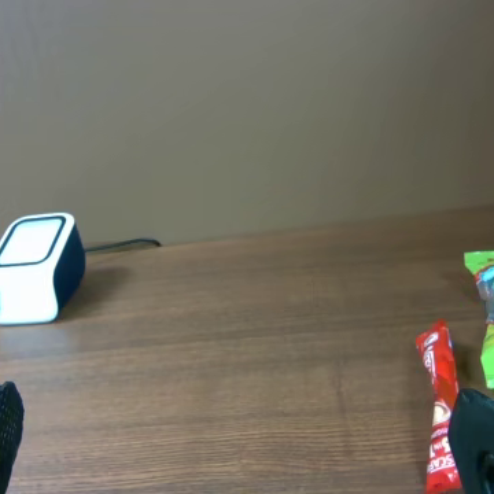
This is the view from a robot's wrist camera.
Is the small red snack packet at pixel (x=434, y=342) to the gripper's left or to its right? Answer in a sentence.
With the gripper as reference, the small red snack packet at pixel (x=434, y=342) sits to the right.
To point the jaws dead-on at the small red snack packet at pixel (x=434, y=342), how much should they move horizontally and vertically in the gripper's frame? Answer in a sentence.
The in-plane displacement from the gripper axis to the small red snack packet at pixel (x=434, y=342) amounts to 156 millimetres right and 146 millimetres down.
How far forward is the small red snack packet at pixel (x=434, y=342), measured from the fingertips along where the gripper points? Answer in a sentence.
Measured along the approach axis, the fingertips are short of the small red snack packet at pixel (x=434, y=342) by 218 millimetres.
